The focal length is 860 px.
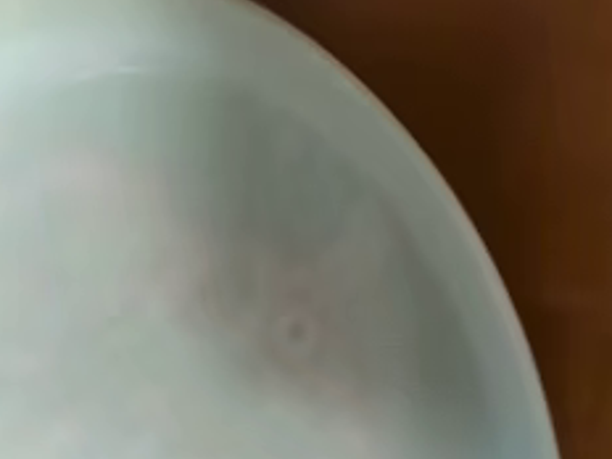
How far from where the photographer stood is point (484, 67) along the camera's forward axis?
13.9cm

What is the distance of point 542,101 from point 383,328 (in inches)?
1.74

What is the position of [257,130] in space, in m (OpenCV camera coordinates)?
(-0.008, -0.016, 0.146)

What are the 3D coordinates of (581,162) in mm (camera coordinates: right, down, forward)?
(43, -11, 133)

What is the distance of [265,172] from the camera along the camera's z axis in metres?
0.145

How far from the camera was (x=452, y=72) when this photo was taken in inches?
5.55

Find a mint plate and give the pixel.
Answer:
(112,338)

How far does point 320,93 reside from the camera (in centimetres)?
14.4

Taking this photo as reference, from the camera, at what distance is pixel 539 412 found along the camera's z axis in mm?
131

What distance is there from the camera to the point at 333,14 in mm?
150

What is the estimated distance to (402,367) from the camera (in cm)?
13.7

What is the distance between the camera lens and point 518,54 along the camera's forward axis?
136mm

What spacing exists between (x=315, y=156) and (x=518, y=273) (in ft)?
0.126

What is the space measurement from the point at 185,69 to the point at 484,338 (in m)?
0.068

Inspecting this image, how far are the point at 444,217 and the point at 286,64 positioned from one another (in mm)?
37
